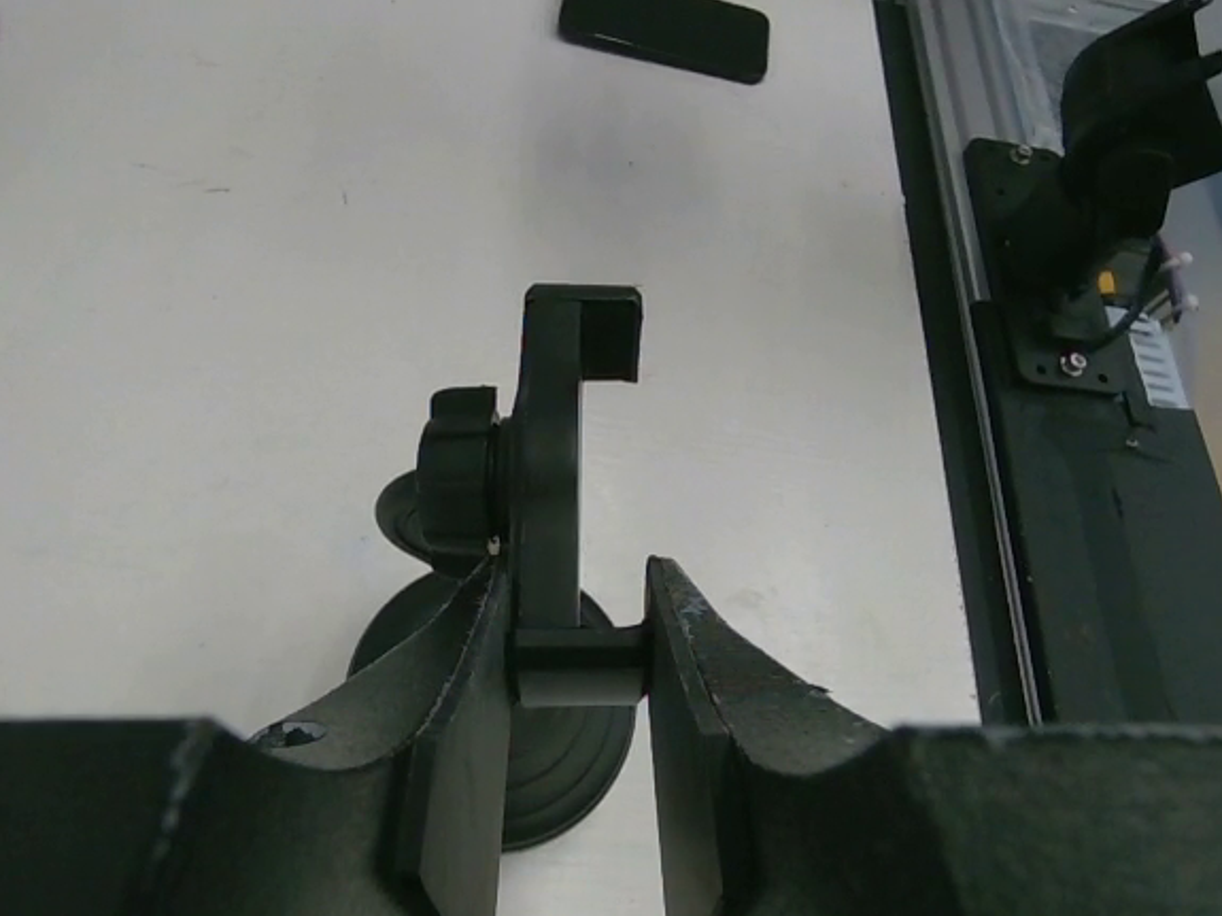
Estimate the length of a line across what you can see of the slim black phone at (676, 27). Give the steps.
Actual size ≈ 14.4 cm
Edges: (564, 0), (767, 50)
Size in pixels = sqrt((767 - 564)^2 + (50 - 0)^2) = 209 px
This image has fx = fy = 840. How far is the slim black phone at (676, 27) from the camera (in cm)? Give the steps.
Distance = focal length * actual size / size in pixels = 840 * 14.4 / 209 = 57.9 cm
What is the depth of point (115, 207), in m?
0.446
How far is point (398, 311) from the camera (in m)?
0.446
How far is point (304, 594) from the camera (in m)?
0.374
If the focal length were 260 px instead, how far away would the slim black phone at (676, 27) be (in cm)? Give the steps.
Distance = focal length * actual size / size in pixels = 260 * 14.4 / 209 = 17.9 cm
